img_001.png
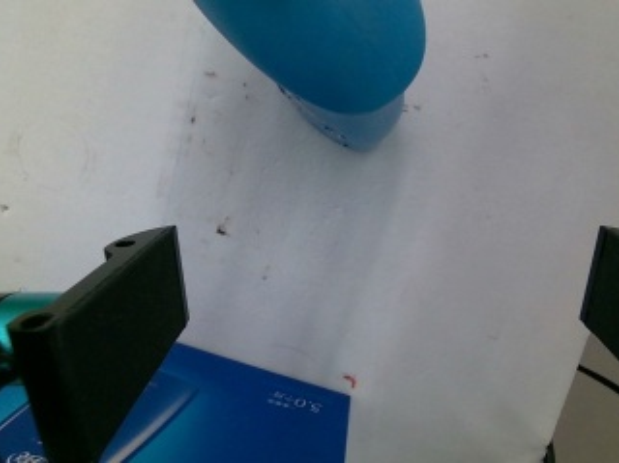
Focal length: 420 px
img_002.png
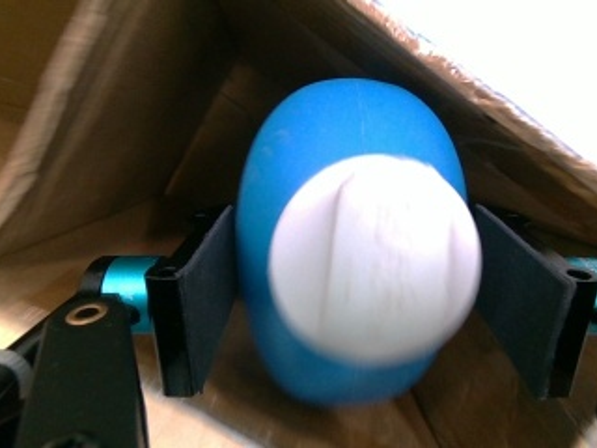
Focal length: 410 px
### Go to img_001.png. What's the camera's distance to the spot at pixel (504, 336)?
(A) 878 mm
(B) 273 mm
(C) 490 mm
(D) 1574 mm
(B) 273 mm

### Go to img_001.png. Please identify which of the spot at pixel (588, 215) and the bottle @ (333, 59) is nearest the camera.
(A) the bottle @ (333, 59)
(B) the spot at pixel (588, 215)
(A) the bottle @ (333, 59)

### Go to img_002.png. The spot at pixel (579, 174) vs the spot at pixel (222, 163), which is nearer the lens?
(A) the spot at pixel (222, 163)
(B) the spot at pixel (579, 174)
(B) the spot at pixel (579, 174)

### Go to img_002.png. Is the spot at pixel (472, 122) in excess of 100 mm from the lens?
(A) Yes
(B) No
(B) No

